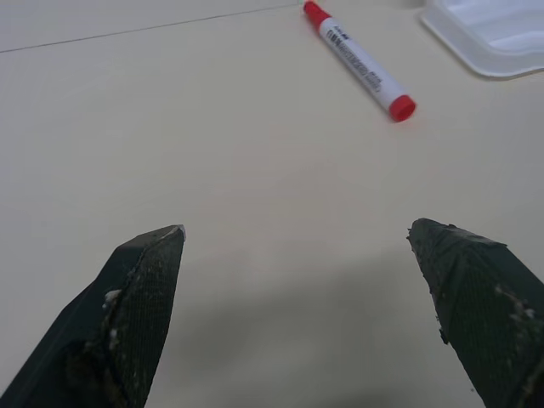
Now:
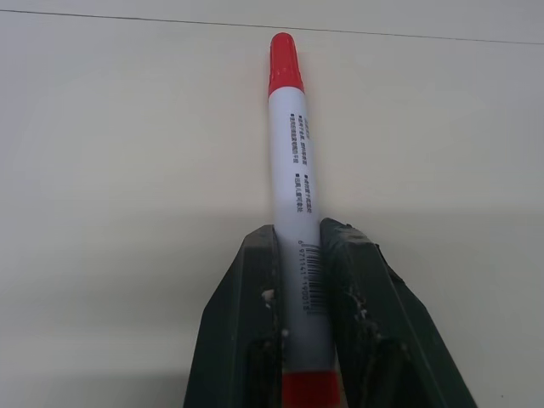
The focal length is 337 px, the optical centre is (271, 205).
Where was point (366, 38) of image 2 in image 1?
out of view
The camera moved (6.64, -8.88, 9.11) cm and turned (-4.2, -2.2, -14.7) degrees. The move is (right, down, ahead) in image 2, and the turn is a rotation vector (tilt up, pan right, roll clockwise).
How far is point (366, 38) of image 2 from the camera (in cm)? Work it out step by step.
In image 1: out of view, so can't triangulate
Depth by eye ≈ 17.5 cm
